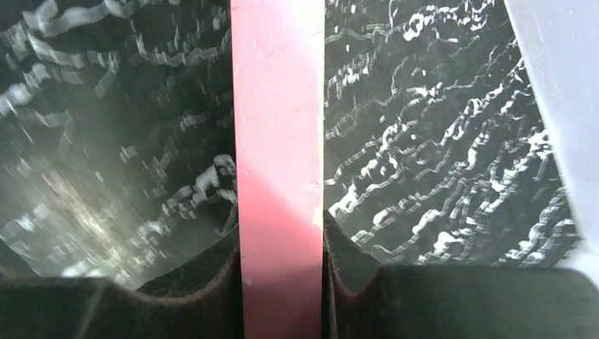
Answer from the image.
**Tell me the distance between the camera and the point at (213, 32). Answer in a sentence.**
Along the camera's viewing axis, the point at (213, 32) is 39.2 cm out.

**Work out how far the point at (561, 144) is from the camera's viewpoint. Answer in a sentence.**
From the viewpoint of this photo, the point at (561, 144) is 63.8 cm away.

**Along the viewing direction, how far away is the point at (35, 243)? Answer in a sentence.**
The distance between the lens and the point at (35, 243) is 34.7 cm.

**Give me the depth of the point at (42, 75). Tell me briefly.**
The camera depth at the point at (42, 75) is 33.7 cm.

